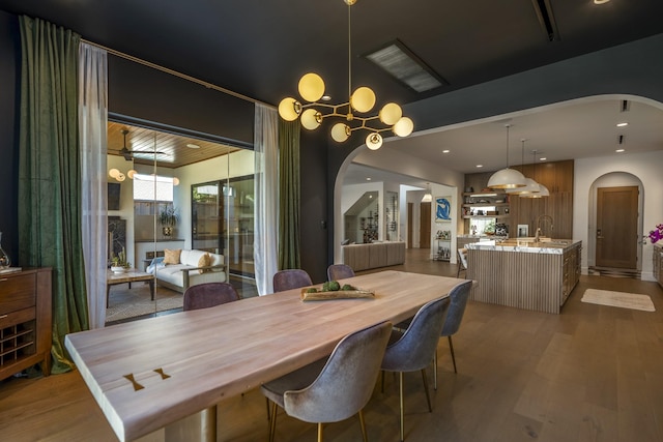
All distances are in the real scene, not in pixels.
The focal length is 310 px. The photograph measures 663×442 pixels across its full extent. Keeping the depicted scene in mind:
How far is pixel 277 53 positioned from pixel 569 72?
2.98 meters

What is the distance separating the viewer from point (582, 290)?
5797mm

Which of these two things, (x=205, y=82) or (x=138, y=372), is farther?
(x=205, y=82)

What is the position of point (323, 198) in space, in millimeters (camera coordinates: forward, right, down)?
(5406, -135, -395)

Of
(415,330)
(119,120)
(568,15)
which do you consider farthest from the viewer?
(119,120)

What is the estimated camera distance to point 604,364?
9.21 ft

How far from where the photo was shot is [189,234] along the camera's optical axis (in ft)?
14.7

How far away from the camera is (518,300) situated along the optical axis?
467 centimetres

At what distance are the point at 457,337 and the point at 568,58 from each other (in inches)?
123

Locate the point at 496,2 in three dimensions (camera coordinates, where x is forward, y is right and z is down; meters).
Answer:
(2.34, 1.24, -1.64)

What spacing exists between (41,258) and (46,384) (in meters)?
1.00

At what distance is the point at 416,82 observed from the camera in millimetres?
3701

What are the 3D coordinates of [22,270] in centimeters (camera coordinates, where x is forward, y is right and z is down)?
(236, -234, 38)

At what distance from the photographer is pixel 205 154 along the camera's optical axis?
4.43 meters

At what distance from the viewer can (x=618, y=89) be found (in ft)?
9.63

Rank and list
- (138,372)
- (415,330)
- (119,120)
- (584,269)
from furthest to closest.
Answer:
(584,269)
(119,120)
(415,330)
(138,372)

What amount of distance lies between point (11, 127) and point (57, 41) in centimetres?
82

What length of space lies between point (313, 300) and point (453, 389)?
1.30 meters

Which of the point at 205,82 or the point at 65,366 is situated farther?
the point at 205,82

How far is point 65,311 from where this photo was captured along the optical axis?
2678mm

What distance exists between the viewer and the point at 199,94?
12.2 ft

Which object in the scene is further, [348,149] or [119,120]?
[348,149]

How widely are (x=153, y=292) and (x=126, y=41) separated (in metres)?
2.81
